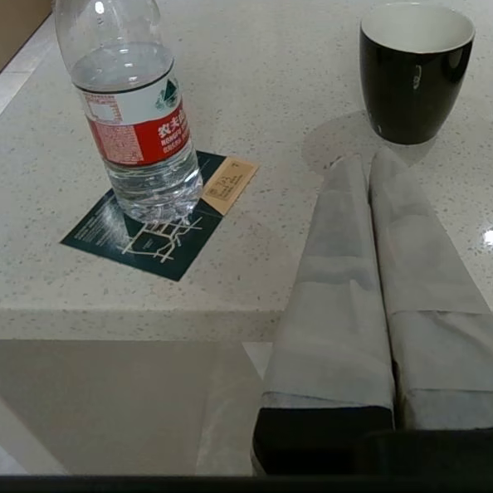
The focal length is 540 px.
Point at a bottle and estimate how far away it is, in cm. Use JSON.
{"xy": [107, 17], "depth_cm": 29.8}
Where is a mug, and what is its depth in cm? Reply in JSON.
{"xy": [417, 35], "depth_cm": 46.9}
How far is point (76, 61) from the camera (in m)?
0.307
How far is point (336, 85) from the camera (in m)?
0.542
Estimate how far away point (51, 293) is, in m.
0.354
